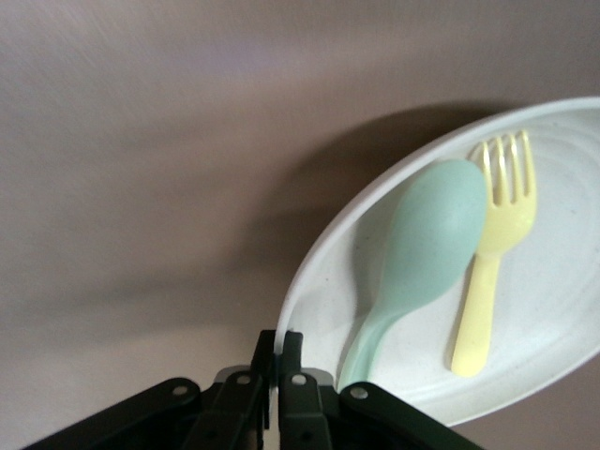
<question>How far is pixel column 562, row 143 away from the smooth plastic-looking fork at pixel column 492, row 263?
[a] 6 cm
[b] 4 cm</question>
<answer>a</answer>
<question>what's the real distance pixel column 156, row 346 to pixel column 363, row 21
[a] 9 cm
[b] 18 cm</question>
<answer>b</answer>
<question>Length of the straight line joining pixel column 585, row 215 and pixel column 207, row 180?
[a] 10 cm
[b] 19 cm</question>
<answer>b</answer>
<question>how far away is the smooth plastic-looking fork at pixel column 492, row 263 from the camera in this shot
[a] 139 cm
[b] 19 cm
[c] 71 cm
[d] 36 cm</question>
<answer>b</answer>
